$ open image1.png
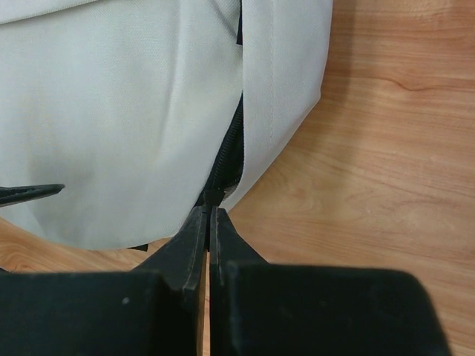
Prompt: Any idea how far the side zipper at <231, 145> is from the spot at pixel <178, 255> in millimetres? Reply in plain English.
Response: It's about 98 mm.

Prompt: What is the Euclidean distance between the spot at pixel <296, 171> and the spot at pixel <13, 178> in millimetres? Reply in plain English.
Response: Looks like 199 mm.

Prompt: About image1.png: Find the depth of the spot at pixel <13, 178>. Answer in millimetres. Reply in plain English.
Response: I'd estimate 211 mm.

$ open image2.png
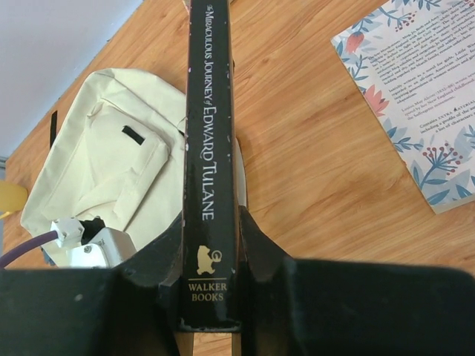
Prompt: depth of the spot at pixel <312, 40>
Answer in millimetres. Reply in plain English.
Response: 387 mm from the camera.

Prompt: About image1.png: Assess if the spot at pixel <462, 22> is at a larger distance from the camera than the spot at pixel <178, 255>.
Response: Yes.

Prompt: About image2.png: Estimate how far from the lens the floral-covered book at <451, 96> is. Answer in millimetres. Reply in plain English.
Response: Depth: 271 mm.

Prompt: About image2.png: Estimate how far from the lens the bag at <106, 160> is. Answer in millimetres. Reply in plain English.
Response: Its depth is about 459 mm.

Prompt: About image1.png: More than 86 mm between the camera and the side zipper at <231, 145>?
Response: Yes.

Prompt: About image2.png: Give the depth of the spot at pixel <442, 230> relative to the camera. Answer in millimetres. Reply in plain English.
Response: 277 mm, roughly.

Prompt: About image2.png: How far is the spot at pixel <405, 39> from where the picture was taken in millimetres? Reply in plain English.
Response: That's 301 mm.

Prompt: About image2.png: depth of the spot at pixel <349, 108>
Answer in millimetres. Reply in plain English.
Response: Approximately 344 mm.

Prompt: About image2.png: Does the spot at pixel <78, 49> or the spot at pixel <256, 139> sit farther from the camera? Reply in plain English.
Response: The spot at pixel <78, 49> sits farther back.

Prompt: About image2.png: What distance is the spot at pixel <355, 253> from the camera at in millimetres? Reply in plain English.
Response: Roughly 311 mm from the viewpoint.

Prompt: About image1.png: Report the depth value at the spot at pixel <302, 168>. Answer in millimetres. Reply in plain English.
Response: About 219 mm.

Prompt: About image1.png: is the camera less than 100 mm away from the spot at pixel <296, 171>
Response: No.

